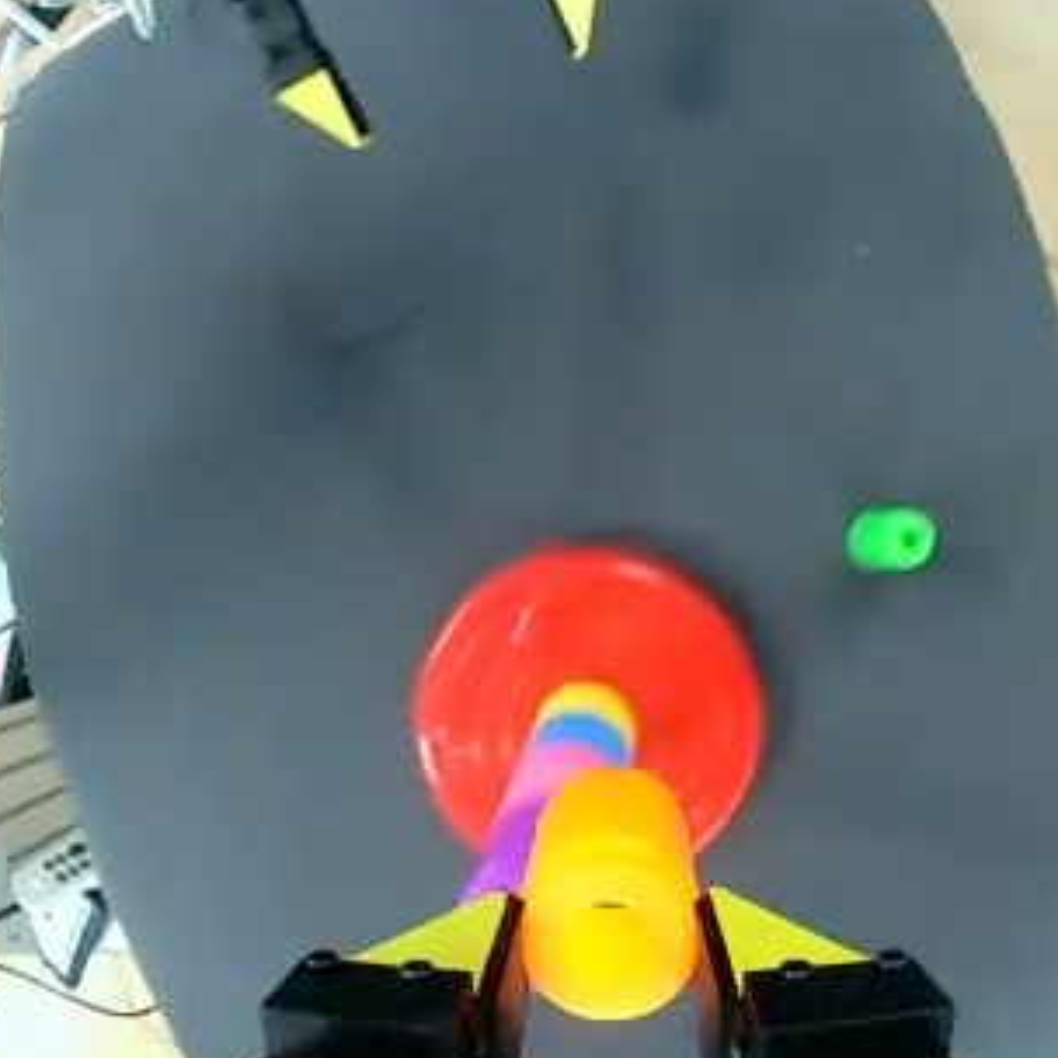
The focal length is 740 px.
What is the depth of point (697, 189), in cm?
33.3
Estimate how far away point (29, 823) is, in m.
0.510
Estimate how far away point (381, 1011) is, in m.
0.076
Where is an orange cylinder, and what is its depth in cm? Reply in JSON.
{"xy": [610, 899], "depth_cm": 10.2}
